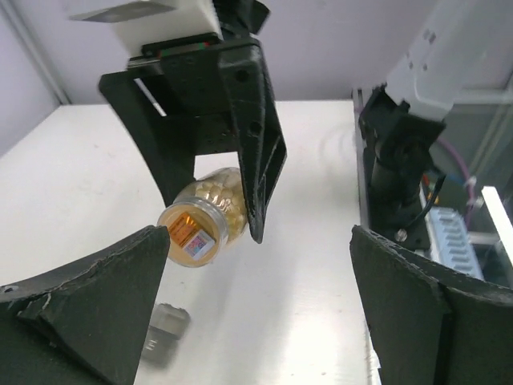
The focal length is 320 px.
how far from the bottle are the gripper tips right now
[cm]

4.0 centimeters

